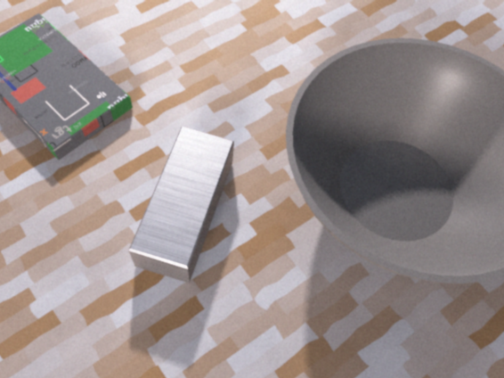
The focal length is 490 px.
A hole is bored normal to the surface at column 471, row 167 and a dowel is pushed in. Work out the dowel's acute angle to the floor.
45 degrees
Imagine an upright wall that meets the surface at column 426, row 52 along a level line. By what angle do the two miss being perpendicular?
71 degrees
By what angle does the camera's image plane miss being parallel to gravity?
61 degrees
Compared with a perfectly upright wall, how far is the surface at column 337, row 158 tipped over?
46 degrees
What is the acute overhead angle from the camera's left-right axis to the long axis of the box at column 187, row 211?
74 degrees
